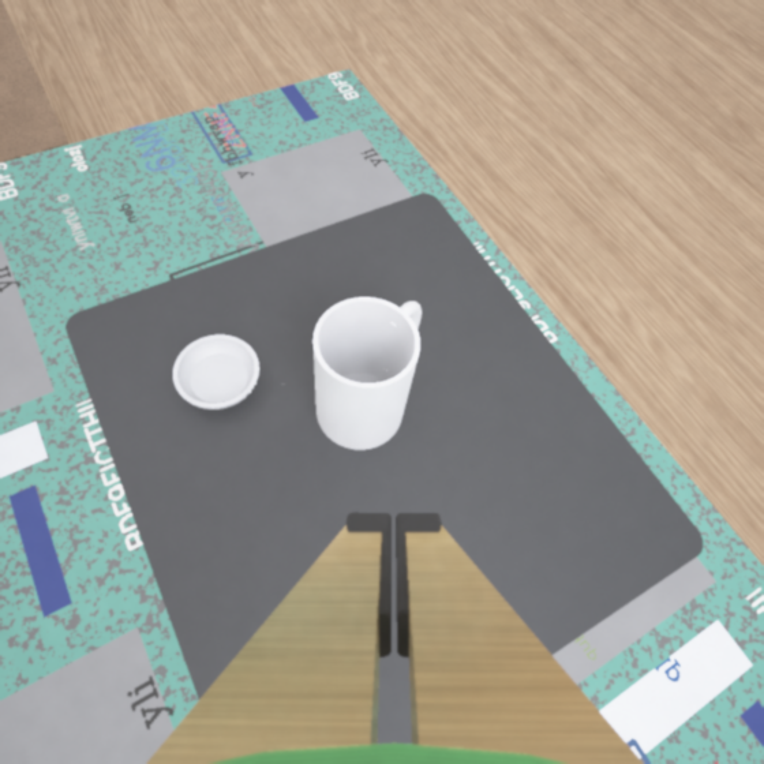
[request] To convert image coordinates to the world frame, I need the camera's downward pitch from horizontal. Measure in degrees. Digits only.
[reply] 61
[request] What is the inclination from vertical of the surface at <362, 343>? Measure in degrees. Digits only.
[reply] 0
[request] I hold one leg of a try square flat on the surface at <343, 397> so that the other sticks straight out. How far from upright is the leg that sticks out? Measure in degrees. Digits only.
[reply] 90
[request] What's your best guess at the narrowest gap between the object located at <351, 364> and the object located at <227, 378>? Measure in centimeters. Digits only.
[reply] 5.3
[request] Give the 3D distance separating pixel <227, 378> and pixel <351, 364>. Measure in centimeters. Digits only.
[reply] 10.9
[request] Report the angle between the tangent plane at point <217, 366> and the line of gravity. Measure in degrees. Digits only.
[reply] 90
